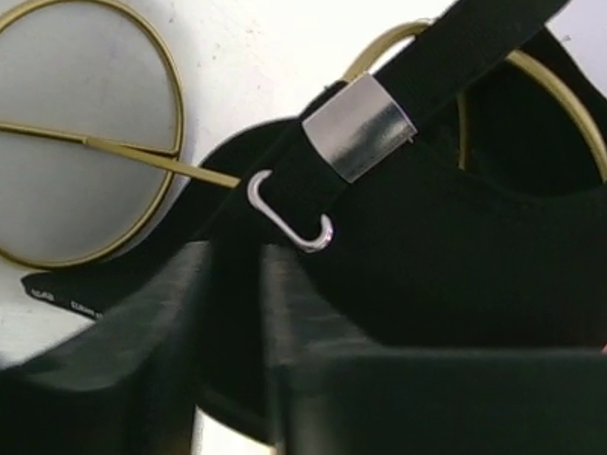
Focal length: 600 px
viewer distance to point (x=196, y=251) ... 135 mm
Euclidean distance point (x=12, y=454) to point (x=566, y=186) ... 183 mm
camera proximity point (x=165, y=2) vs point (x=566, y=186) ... point (x=566, y=186)
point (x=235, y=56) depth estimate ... 379 mm
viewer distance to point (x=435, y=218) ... 165 mm
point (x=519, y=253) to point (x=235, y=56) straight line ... 262 mm
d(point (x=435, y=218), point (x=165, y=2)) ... 227 mm
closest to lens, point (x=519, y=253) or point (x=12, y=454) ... point (x=12, y=454)
